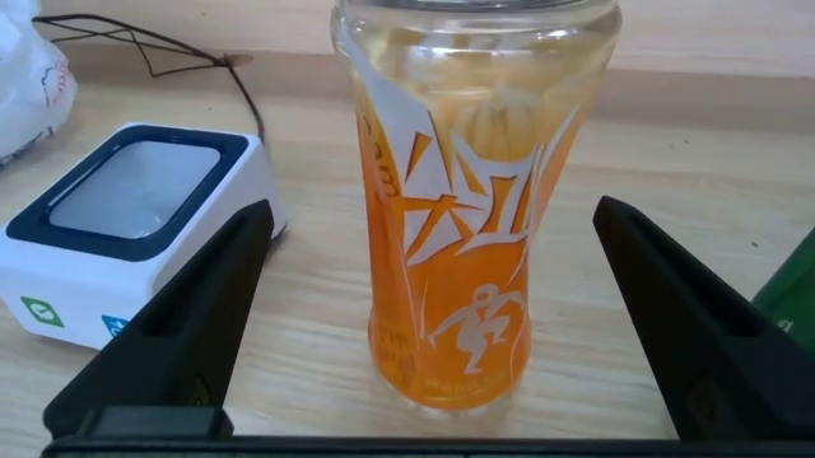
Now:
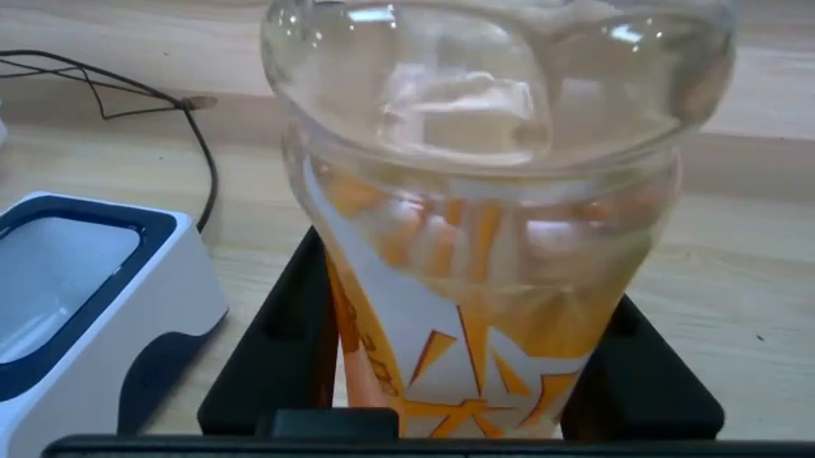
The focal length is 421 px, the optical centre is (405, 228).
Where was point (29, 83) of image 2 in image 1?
[83, 46]
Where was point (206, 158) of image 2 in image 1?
[250, 106]
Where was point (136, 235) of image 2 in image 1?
[217, 153]
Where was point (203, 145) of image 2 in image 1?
[246, 96]
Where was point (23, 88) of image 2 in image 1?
[77, 52]
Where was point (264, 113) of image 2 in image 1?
[298, 68]
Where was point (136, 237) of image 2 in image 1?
[217, 154]
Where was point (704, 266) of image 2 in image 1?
[710, 188]
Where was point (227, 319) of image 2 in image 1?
[286, 233]
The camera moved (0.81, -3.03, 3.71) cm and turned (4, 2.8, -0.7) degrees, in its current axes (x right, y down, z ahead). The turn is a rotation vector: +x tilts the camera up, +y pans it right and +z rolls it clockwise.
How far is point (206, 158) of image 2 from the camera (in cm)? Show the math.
In image 1: (250, 106)
Lens distortion: small
With the camera's turn undone = (250, 106) rotated by (-4, -2.8, 0.7) degrees = (231, 133)
Disparity in x = 231 - 206 = 25 px
Pixels from centre = 231 - 405 = -174 px
Depth = (focal length × move right - pixels from centre × move ahead) / disparity = (421 × 0.81 - (-174) × 3.71) / 25 = (341.01 - (-645.54)) / 25 = 986.55 / 25 = 39.5 cm
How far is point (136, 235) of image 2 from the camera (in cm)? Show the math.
In image 1: (217, 153)
Lens distortion: small
With the camera's turn undone = (217, 153) rotated by (-4, -2.8, 0.7) degrees = (195, 179)
Disparity in x = 195 - 136 = 59 px
Pixels from centre = 195 - 405 = -210 px
Depth = (focal length × move right - pixels from centre × move ahead) / disparity = (421 × 0.81 - (-210) × 3.71) / 59 = (341.01 - (-779.1)) / 59 = 1120.11 / 59 = 19.0 cm
